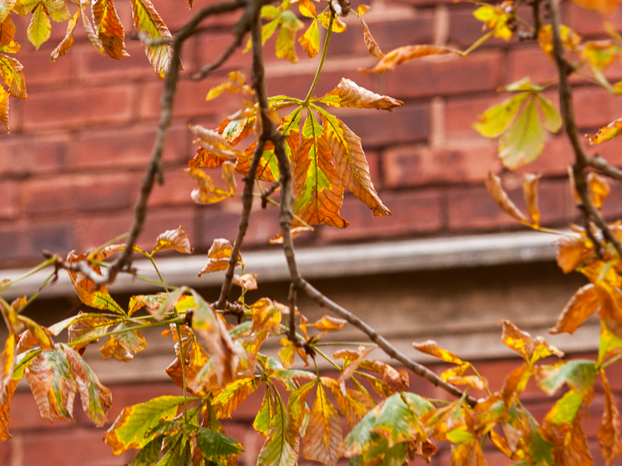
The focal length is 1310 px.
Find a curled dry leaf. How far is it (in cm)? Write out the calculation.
Position in the image: (407, 56)
Endpoints: (360, 70), (456, 50)
Apparent span = sqrt((456 - 360)^2 + (70 - 50)^2) = 98 px
Actual span: about 9.1 cm
Distance from the camera = focal length * actual span / apparent span = 1310 * 9.1 / 98 = 121.6 cm
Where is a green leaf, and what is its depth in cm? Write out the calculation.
Position in the image: (141, 422)
Endpoints: (108, 443), (193, 397)
Apparent span = sqrt((193 - 108)^2 + (443 - 397)^2) = 97 px
Actual span: about 10.6 cm
Distance from the camera = focal length * actual span / apparent span = 1310 * 10.6 / 97 = 143.2 cm
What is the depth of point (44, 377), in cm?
128.5
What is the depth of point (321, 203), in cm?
144.0
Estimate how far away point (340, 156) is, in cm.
145.2
